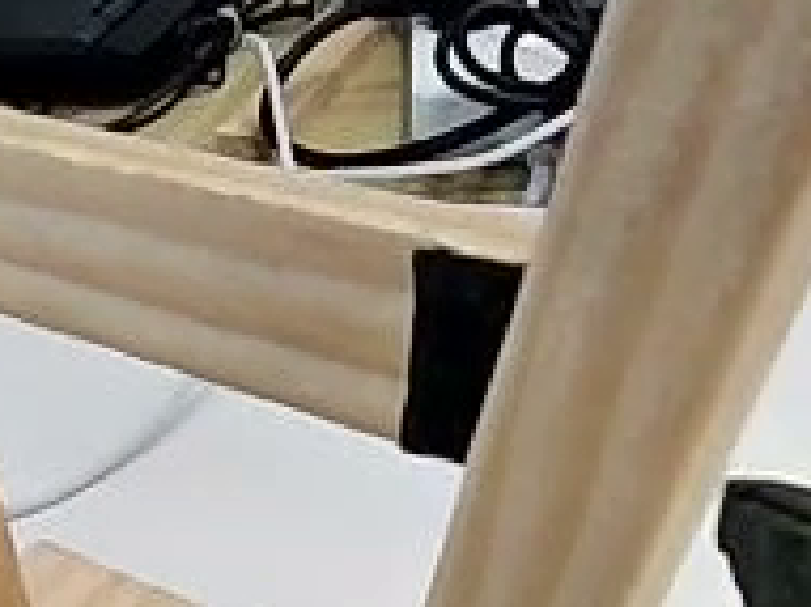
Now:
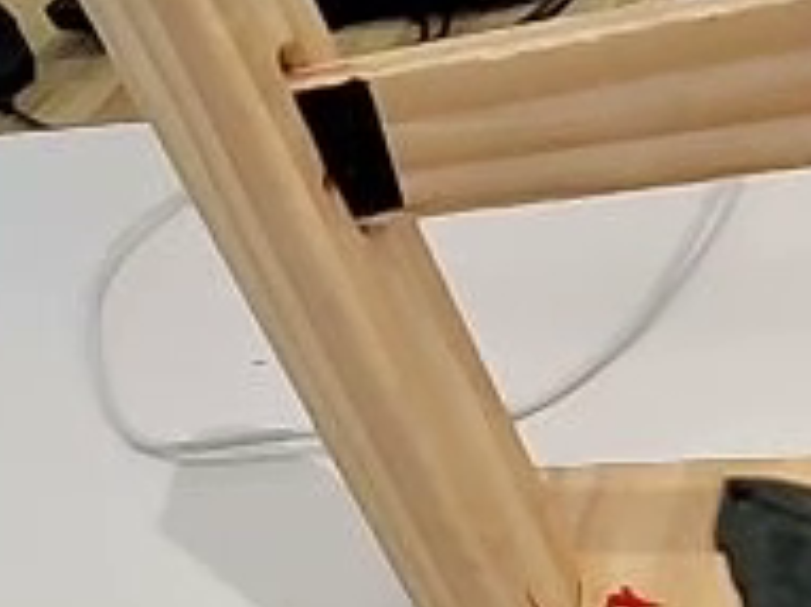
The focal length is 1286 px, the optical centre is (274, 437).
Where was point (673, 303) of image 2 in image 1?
[187, 415]
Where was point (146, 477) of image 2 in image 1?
out of view
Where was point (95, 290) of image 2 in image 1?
out of view
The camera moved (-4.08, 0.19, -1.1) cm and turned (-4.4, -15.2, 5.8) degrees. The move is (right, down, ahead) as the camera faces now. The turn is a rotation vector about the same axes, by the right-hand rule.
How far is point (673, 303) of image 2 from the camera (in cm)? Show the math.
In image 1: (187, 415)
Lens distortion: small
Corrected for the turn = (187, 415) rotated by (4.4, 15.2, -5.8) degrees = (525, 306)
Parallax in x = 525 − 673 = -148 px
Pixels from centre = 525 − 274 = 251 px
Depth = (focal length × move right − pixels from centre × move ahead) / parallax = (1286 × (-4.08) − 251 × (-1.1)) / (-148) = (-5246.88 − (-276.1)) / (-148) = -4970.78 / (-148) = 33.6 cm
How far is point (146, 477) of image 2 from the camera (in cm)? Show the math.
In image 1: out of view, so can't triangulate
Depth ≈ 36.5 cm
